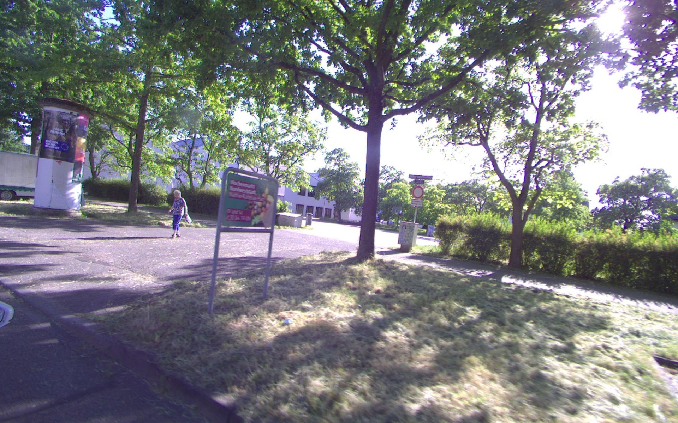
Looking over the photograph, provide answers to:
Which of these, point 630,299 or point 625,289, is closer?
point 630,299

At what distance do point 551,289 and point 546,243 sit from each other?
4610mm

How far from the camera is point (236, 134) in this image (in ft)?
62.9

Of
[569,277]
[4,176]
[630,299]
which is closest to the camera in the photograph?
[630,299]

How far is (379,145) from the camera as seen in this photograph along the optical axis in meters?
9.39

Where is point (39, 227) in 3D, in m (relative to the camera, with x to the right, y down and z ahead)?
(-9.17, 0.19, 10.62)

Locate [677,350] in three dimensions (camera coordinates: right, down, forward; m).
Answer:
(4.59, 1.70, 4.76)

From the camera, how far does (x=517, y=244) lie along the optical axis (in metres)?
13.9

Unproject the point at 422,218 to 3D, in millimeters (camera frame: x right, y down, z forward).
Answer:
(12751, -346, 54355)

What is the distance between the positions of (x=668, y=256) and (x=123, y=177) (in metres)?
43.5

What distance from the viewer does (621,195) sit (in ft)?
129

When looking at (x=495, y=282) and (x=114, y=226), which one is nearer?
(x=495, y=282)

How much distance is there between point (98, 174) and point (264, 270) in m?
35.9

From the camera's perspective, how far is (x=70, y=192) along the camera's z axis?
42.6 ft

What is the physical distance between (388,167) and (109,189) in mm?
52433

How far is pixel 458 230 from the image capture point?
15753mm

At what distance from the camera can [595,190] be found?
1874 inches

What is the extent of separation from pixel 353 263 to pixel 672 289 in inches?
446

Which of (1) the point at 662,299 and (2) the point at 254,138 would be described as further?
(2) the point at 254,138

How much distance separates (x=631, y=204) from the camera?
1779 inches

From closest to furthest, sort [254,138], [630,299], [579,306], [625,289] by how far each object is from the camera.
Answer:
[579,306], [630,299], [625,289], [254,138]

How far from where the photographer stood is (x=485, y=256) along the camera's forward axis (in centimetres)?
1496

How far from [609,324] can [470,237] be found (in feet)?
31.5
